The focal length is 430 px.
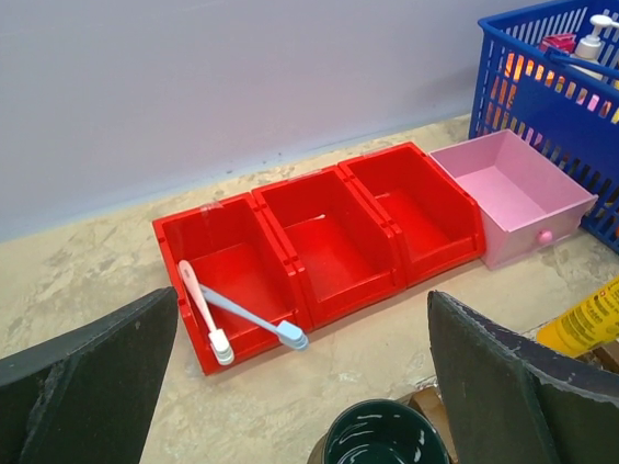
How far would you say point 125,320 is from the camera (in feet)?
0.365

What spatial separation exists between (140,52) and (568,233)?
1.987 ft

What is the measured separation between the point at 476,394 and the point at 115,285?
512 millimetres

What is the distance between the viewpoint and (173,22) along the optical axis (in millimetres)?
522

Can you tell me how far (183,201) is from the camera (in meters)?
0.635

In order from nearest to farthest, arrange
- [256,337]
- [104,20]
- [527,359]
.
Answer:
1. [527,359]
2. [256,337]
3. [104,20]

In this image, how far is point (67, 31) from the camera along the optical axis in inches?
19.15

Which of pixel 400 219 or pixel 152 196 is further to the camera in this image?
pixel 152 196

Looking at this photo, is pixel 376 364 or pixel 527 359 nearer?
pixel 527 359

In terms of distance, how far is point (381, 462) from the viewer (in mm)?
351

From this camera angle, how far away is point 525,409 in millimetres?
77

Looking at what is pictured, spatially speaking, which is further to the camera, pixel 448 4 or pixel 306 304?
pixel 448 4

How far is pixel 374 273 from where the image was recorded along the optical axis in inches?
20.85

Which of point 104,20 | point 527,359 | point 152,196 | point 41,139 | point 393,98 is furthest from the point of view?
point 393,98

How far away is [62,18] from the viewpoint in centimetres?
47.6

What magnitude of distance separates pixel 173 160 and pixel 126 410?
578 millimetres

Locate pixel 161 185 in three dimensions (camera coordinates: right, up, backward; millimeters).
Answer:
(-225, 70, -658)

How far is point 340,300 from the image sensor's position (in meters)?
0.465

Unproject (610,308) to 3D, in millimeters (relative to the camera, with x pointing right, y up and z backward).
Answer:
(193, -49, -264)

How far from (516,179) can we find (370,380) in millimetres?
397

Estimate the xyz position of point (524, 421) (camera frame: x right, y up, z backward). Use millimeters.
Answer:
(40, -35, -77)

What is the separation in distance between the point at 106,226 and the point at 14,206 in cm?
12.6

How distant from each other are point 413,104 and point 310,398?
55.0cm
